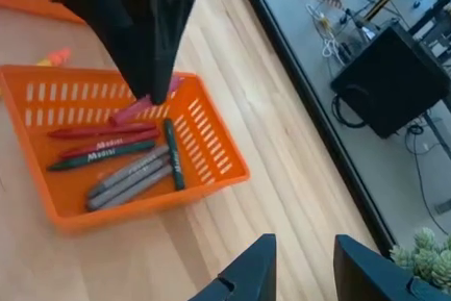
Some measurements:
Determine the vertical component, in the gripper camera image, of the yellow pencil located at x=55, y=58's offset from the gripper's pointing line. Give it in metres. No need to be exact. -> 0.06 up
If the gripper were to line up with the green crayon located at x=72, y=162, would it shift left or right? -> left
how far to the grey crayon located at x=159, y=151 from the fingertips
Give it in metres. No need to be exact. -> 0.24
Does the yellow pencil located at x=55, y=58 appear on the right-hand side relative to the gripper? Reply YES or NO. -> NO
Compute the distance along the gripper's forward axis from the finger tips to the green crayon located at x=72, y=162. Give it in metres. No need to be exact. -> 0.15
